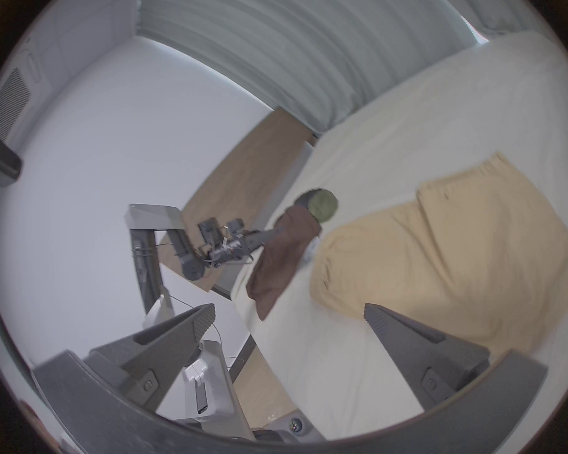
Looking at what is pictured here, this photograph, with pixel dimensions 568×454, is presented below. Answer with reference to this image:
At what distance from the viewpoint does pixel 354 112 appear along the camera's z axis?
0.976 m

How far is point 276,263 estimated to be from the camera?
1.778ft

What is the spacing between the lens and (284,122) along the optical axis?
121.3 centimetres

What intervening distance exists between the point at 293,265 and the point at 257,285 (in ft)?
0.568

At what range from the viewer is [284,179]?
1.181 m

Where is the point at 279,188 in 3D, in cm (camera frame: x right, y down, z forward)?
(-3.6, -28.3, 115.5)

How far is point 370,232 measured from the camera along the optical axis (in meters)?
0.295

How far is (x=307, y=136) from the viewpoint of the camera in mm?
1286

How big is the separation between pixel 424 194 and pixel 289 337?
1.371ft

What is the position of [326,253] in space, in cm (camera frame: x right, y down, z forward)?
(10.0, 6.3, 37.1)

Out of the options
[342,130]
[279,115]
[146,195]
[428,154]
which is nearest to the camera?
[428,154]

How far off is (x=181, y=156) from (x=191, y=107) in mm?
446

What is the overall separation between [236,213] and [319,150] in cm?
71.9

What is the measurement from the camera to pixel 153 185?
0.826 metres

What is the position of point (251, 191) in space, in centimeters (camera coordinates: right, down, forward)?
(-21.4, -23.0, 103.6)

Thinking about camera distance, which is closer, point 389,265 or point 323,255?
point 389,265

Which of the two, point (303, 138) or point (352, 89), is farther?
point (303, 138)

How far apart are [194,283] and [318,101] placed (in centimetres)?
154.2

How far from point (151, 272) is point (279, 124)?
1327 mm

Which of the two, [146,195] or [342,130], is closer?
[146,195]

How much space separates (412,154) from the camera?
0.327 meters

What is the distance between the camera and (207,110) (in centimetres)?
100.7

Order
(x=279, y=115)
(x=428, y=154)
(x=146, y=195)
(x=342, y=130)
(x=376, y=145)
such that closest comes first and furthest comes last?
(x=428, y=154) → (x=376, y=145) → (x=146, y=195) → (x=342, y=130) → (x=279, y=115)
